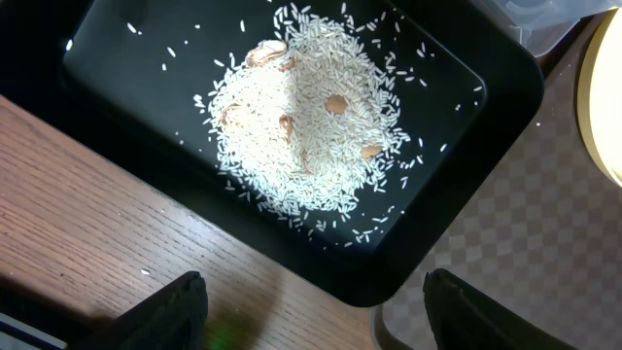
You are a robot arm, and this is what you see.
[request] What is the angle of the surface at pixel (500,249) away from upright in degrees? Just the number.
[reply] 88
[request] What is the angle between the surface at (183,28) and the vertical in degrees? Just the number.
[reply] 88
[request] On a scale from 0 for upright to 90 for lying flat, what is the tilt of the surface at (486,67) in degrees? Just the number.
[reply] 19
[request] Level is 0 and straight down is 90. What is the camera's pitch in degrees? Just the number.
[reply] 77
